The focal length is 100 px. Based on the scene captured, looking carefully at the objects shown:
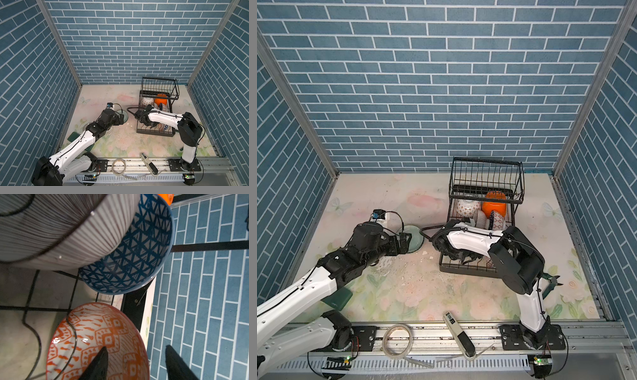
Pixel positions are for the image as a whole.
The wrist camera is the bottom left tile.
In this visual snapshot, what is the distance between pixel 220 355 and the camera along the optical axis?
0.336 metres

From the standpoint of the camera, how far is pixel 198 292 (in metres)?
0.400

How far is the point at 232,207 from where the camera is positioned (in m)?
0.372

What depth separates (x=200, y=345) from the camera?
0.374 meters

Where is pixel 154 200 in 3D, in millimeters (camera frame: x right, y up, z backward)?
(32, 87, -113)

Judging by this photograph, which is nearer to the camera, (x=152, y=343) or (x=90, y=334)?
(x=90, y=334)

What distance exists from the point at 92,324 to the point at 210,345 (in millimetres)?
454

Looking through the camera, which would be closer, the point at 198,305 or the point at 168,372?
the point at 168,372

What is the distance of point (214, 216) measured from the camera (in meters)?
0.403

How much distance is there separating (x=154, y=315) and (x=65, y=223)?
476 millimetres

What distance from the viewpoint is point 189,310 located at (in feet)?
1.339

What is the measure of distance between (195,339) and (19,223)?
524 millimetres

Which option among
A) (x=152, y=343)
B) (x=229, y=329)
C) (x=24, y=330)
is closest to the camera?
(x=24, y=330)

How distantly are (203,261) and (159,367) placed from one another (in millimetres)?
478

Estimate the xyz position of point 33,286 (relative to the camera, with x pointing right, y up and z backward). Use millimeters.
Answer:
(-93, 0, -120)

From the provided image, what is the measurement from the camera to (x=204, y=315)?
376mm

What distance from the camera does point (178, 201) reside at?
0.191m

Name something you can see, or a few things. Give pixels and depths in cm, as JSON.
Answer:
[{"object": "blue bowl", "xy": [133, 258], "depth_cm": 15.8}]
